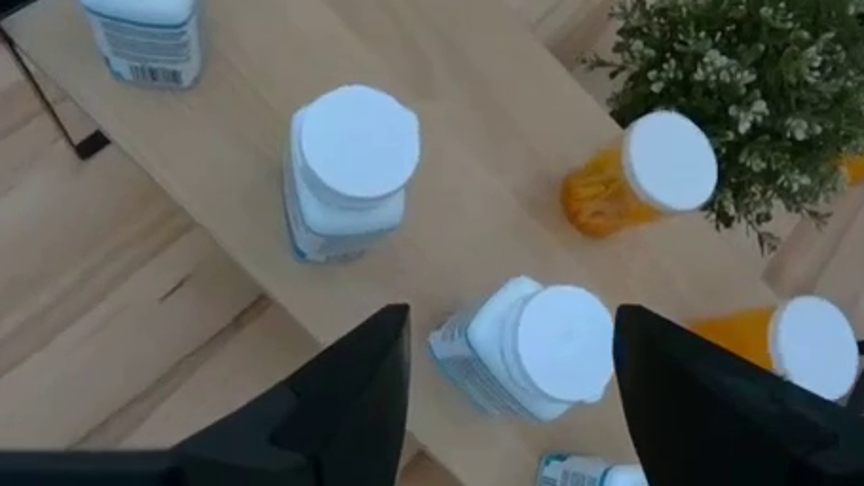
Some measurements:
> How do I get my jaws over to the white bottles at column 350, row 168? Need all three directions. Give it in inches.
Travel 1.9 in left, 0.2 in up and 3.8 in forward.
